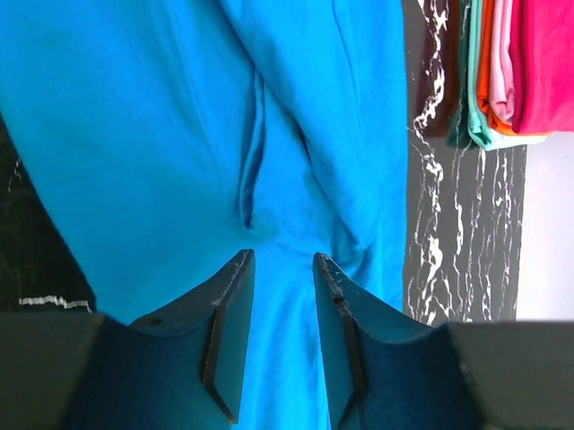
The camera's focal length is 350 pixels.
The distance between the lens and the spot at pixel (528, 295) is twenty-one inches.
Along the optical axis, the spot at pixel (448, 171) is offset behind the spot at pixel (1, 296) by eight inches.
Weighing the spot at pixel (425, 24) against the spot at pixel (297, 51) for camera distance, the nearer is the spot at pixel (297, 51).
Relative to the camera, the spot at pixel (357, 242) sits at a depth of seven inches.
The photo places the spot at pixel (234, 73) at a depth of six inches.
